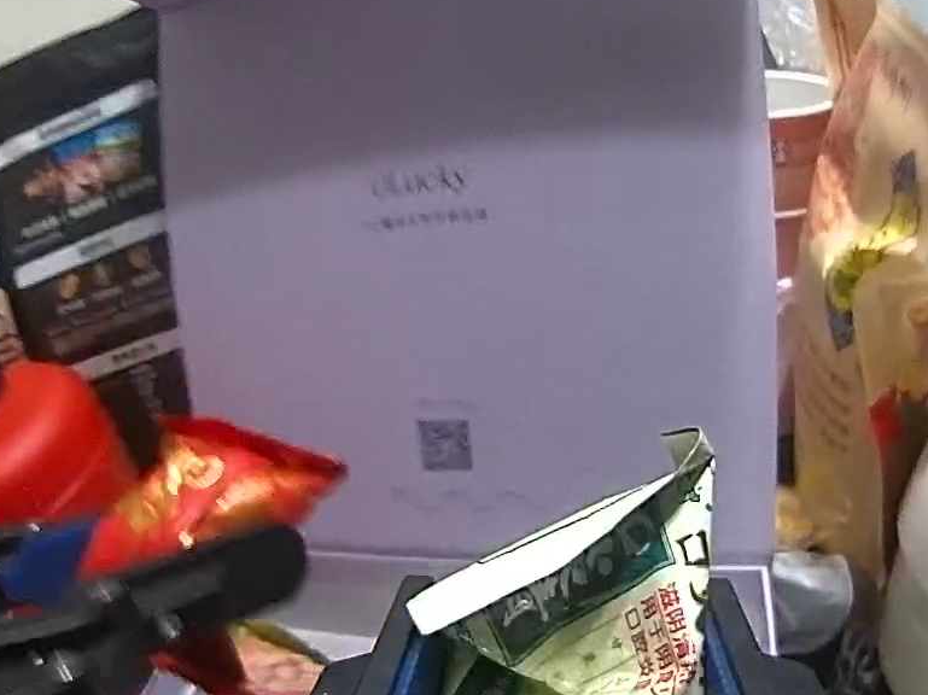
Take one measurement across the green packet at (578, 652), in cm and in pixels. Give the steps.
Physical size ≈ 3.5 cm
Opposite edges: (450, 649), (700, 656)
Apparent size = sqrt((700 - 450)^2 + (656 - 649)^2) = 250 px
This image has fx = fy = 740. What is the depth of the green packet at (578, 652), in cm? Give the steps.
Depth = focal length * physical size / apparent size = 740 * 3.5 / 250 = 10.4 cm
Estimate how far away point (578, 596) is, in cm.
10.3
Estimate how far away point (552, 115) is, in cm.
21.7
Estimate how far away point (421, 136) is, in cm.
22.6
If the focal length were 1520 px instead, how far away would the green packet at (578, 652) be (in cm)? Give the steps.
Depth = focal length * physical size / apparent size = 1520 * 3.5 / 250 = 21.3 cm
